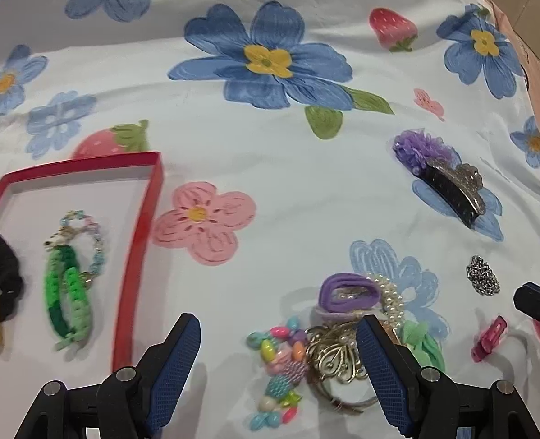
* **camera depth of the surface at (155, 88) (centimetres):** 30
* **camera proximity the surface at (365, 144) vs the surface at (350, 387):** surface at (350, 387)
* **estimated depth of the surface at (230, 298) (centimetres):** 18
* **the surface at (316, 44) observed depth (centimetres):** 42
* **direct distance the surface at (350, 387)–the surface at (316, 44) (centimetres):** 49
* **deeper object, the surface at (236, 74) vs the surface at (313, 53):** surface at (313, 53)
